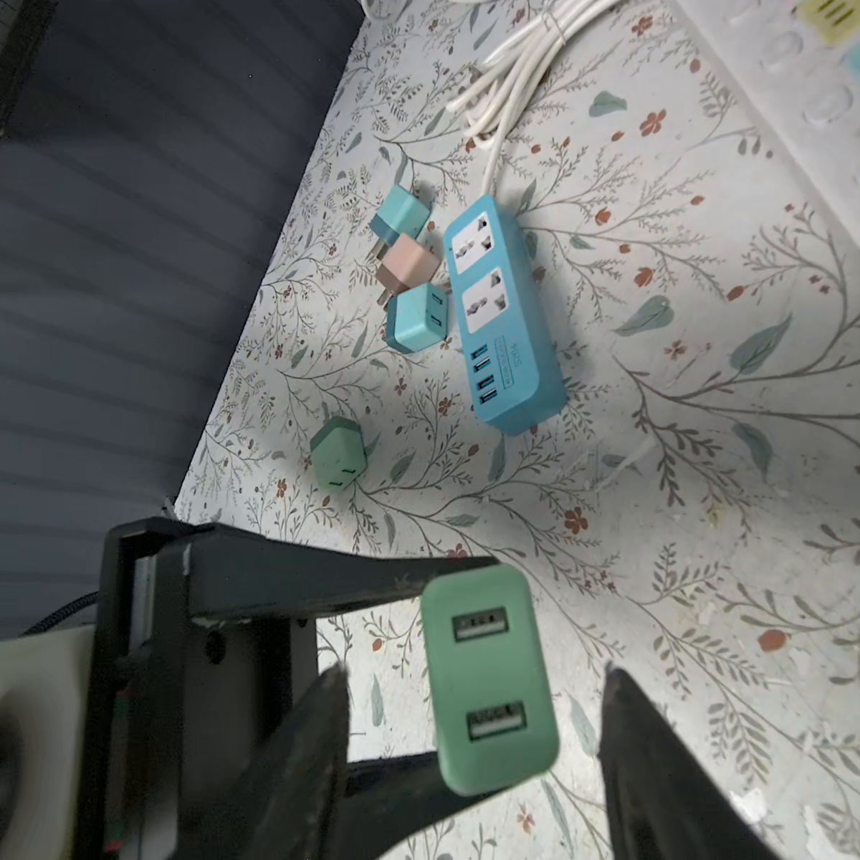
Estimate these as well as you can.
**Question:** Let me know the depth of the green plug near <489, 678>. [inches] Digits only.
**Answer:** 4.1

**Question:** side-to-side offset of the teal power strip near <504, 319> from fingertips
[inches]
**Answer:** 0.9 to the right

**Question:** How much do the fingers need to go left or right to get in line with the green plug near <489, 678>? [inches]
**Answer:** 0.2 to the right

